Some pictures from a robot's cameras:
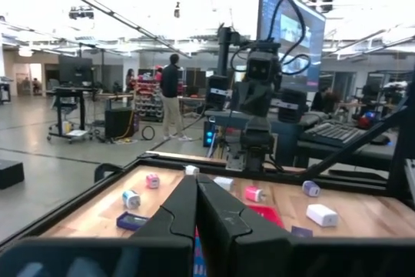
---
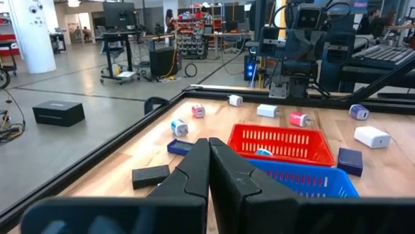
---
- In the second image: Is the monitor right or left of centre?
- Left
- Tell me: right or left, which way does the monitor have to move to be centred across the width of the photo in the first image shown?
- Left
